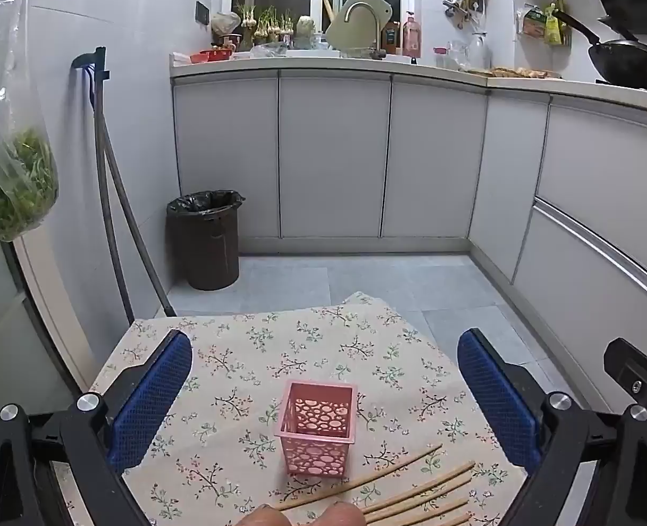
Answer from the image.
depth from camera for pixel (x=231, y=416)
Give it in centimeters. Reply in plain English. The depth of pixel (x=231, y=416) is 39.7 centimeters.
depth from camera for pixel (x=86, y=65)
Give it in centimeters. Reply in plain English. The depth of pixel (x=86, y=65) is 44.0 centimeters.
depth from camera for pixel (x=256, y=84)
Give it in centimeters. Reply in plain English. The depth of pixel (x=256, y=84) is 101.5 centimeters.
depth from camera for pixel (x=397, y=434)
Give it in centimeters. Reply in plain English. The depth of pixel (x=397, y=434) is 38.2 centimeters.
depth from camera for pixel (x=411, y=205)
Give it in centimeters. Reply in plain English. The depth of pixel (x=411, y=205) is 127.4 centimeters.
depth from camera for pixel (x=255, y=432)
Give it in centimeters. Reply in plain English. The depth of pixel (x=255, y=432) is 38.0 centimeters.
